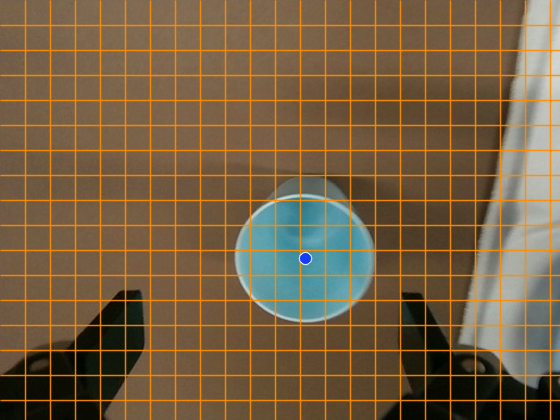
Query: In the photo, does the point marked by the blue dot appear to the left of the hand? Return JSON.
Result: {"result": false}
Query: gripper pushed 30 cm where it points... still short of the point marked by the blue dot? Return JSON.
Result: {"result": false}
